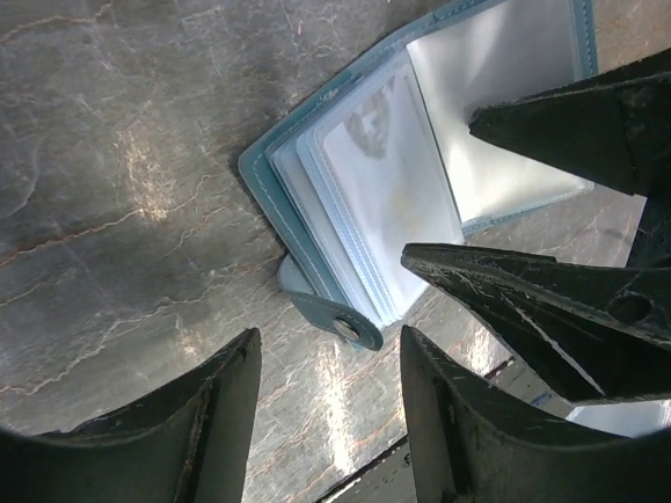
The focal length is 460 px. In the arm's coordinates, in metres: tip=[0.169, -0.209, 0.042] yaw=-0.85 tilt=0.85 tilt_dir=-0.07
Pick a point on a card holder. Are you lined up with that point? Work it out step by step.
Card holder: at (479, 52)
Where the gripper would land if it went straight down: (270, 309)
Error right in the image: about 0.084 m
Error up in the image: about 0.095 m
Image right, in the arm's axes = (cos(yaw), sin(yaw)) = (cos(-0.85), sin(-0.85)) = (0.660, -0.751)
Image up, in the arm's axes = (-sin(yaw), cos(yaw)) = (0.751, 0.660)
Move = error right * image right + error up * image up = 0.084 * (0.660, -0.751) + 0.095 * (0.751, 0.660) = (0.127, 0.000) m
Target = tip + move = (0.169, -0.209) + (0.127, 0.000) = (0.296, -0.209) m
Length of the move = sqrt(0.127^2 + 0.000^2) = 0.127 m
Lined up (within 0.02 m)? 0.127 >= 0.02, so no
